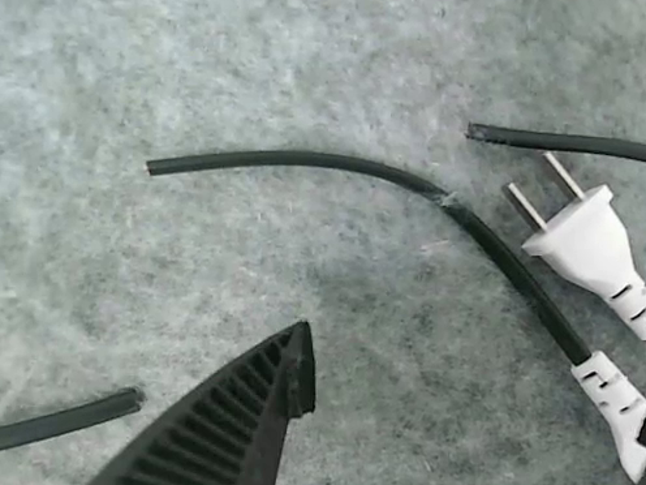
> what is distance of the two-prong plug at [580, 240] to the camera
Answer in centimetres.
14.0
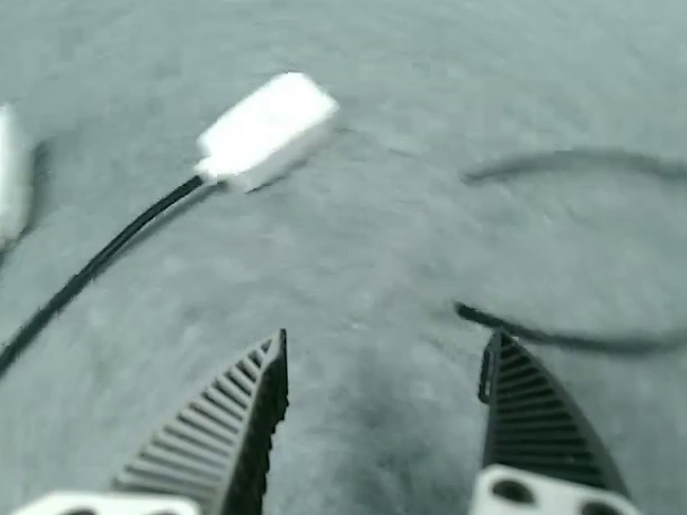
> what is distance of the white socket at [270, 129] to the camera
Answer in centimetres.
20.7
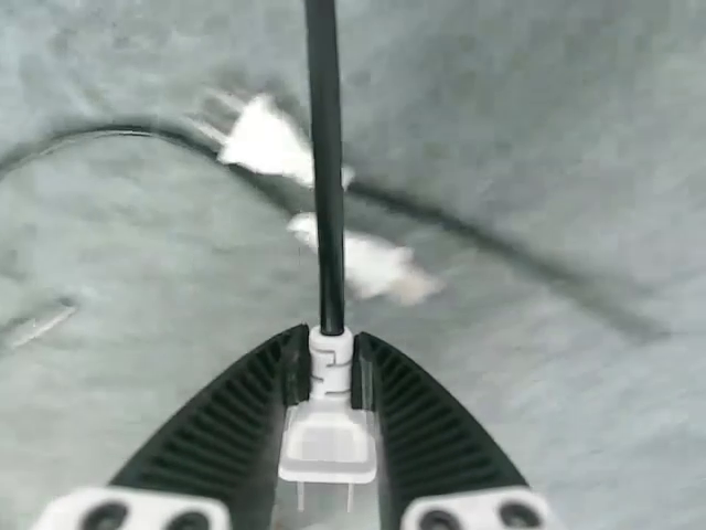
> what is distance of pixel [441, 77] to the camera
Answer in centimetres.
16.6
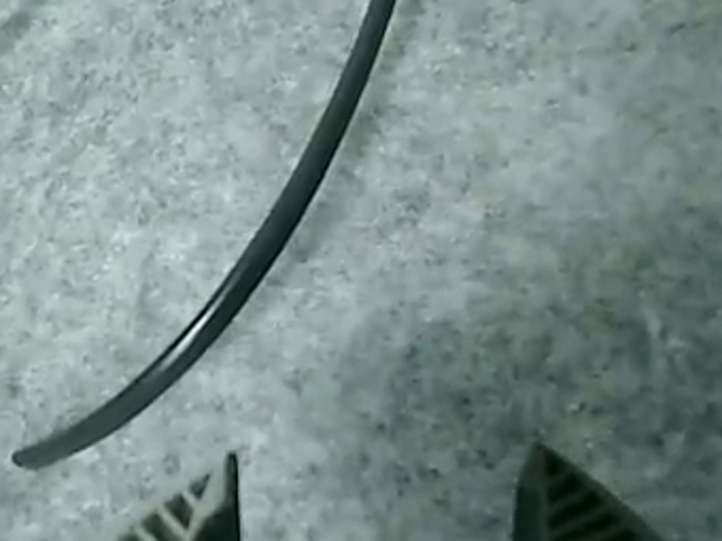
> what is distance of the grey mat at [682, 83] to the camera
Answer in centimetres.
16.1
